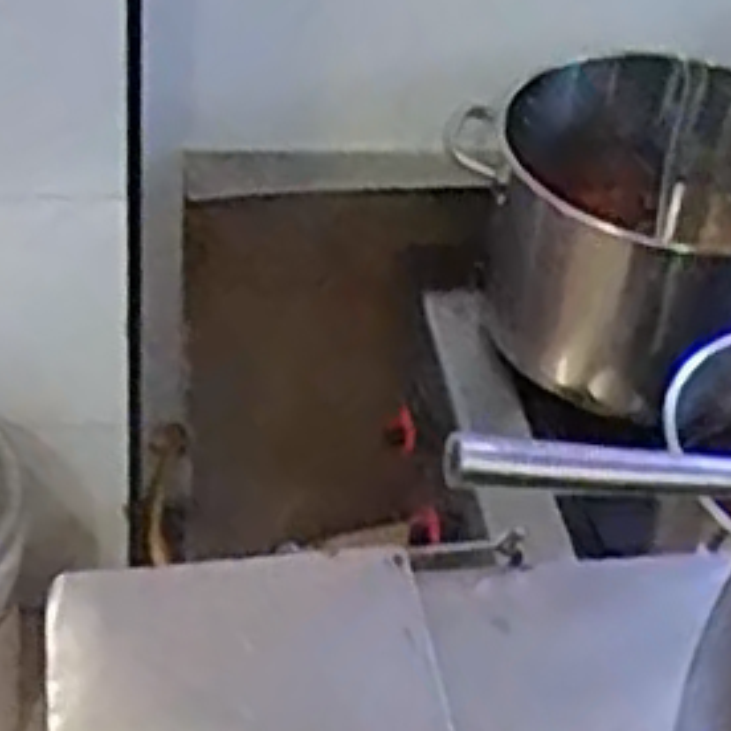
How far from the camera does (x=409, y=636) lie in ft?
2.388

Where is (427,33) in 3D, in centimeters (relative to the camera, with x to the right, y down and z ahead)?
(7.1, -38.1, 171.5)

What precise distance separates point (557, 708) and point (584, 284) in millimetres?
783

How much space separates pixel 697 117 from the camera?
1.563 meters

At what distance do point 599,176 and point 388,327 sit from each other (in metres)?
0.349

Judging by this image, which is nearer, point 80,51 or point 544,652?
point 544,652

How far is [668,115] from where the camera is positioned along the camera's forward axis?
1583 millimetres

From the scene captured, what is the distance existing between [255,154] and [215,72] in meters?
0.107

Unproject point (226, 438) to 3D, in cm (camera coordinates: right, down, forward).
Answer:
(-18.5, 9.6, 202.2)

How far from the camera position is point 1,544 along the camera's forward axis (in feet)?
4.680

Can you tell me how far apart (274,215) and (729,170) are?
0.526 metres

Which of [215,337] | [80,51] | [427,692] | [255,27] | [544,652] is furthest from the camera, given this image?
[215,337]

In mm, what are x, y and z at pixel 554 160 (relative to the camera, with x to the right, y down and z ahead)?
(205, -222, 1625)

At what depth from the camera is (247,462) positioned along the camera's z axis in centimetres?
203.1

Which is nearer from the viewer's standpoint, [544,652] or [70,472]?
[544,652]

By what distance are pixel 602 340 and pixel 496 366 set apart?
0.176 metres

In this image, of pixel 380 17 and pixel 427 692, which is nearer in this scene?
pixel 427 692

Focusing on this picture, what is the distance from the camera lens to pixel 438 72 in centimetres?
173.4

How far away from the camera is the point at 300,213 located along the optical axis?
69.30 inches

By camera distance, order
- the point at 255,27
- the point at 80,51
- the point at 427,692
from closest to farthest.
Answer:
the point at 427,692
the point at 80,51
the point at 255,27

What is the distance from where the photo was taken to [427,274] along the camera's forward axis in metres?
1.767

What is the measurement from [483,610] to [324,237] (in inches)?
40.49

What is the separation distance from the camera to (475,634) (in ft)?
2.622
